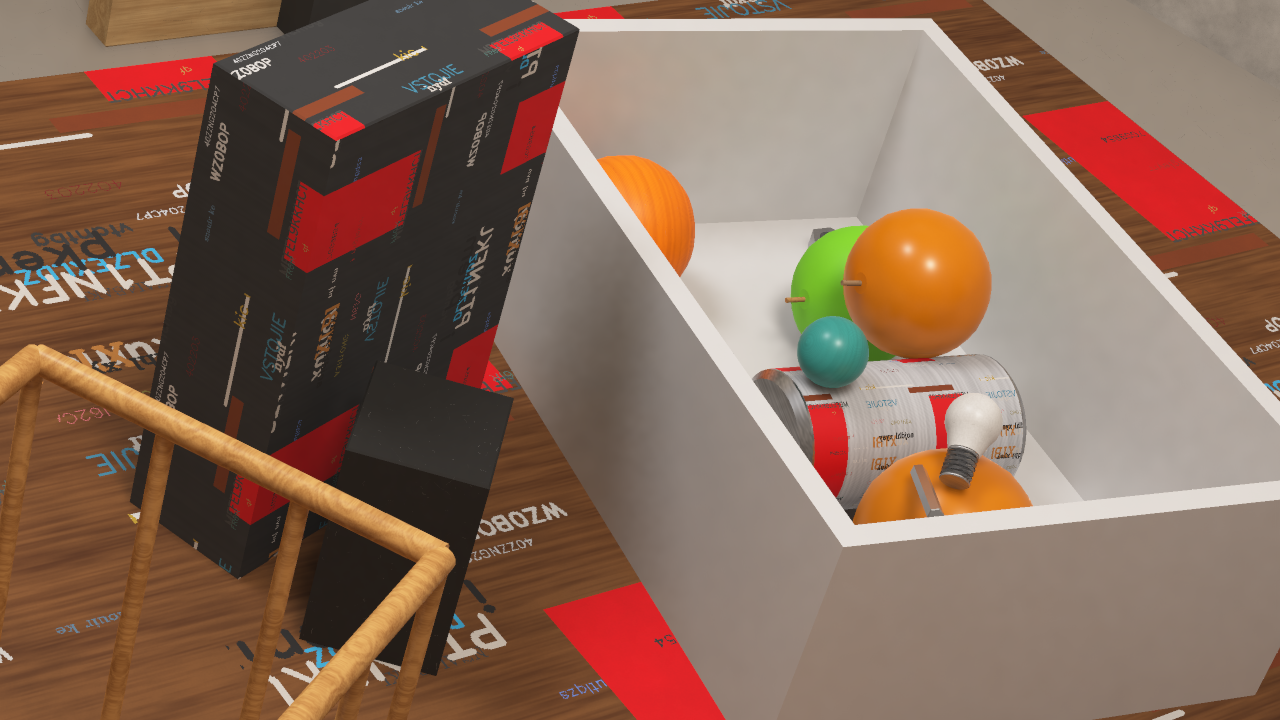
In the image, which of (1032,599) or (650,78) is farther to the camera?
(650,78)

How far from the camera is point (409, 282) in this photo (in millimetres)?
1110

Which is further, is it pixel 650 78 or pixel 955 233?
pixel 650 78

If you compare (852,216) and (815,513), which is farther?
(852,216)

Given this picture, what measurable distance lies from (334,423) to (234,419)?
1.90 inches

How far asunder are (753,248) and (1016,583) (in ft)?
1.20

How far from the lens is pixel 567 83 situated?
4.378 feet

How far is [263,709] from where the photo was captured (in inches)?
42.01

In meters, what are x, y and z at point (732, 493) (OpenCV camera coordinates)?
(0.037, 0.054, 1.114)

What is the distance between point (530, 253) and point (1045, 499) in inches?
10.75

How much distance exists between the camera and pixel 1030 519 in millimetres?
1088

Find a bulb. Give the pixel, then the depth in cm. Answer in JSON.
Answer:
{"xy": [968, 437], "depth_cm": 115.0}

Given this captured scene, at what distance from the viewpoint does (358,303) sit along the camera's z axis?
1.08 meters

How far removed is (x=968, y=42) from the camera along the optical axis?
1.69 meters

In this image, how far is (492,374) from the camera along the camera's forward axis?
1.28 m

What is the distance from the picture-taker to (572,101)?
1.34m

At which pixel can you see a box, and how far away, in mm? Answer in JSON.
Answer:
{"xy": [417, 479], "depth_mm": 1052}

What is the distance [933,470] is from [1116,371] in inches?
6.47

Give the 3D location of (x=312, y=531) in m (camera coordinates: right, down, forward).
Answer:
(-0.138, 0.072, 1.156)
